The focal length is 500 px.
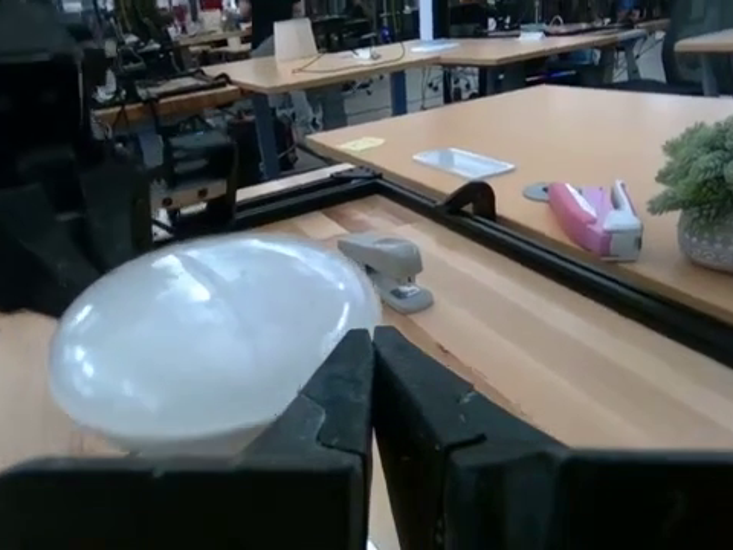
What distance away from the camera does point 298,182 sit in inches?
30.78

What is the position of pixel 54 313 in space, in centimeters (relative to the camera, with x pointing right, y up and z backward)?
(-13.1, -1.6, -19.8)

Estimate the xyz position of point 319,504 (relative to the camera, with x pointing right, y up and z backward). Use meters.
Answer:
(-0.003, -0.016, -0.034)

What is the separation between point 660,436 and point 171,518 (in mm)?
335

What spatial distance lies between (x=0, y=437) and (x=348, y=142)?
2.753 ft

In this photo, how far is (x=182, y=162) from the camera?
244mm

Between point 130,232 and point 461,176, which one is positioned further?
point 461,176

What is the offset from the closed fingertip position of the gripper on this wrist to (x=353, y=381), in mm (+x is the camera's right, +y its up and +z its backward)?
(-2, 1, 31)

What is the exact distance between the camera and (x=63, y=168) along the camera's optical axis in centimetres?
20.6

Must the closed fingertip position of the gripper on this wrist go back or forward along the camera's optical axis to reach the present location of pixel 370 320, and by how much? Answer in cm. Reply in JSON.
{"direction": "forward", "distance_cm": 2.9}

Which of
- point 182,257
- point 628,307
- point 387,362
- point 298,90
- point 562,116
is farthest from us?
point 298,90

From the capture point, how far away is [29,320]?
1.595 feet

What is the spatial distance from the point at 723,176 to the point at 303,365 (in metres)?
0.412

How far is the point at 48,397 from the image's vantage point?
0.372 meters

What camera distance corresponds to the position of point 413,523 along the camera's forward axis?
7.7cm

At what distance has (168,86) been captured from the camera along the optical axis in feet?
6.838

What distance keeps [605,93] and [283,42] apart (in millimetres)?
2083

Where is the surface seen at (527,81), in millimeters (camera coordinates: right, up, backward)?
(826, 1002, -2657)

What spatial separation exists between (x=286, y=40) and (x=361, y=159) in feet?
7.251

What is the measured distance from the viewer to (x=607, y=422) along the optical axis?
12.45 inches

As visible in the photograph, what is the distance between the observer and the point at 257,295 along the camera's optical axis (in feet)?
0.482

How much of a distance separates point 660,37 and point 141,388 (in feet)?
10.829

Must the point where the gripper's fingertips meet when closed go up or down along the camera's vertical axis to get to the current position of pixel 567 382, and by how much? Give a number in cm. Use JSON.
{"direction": "down", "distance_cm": 5.5}

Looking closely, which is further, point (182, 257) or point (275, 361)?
point (182, 257)

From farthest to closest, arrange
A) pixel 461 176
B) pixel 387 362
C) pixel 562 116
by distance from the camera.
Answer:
1. pixel 562 116
2. pixel 461 176
3. pixel 387 362

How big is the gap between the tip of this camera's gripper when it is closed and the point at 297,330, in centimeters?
3.3

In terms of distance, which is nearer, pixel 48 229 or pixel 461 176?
pixel 48 229
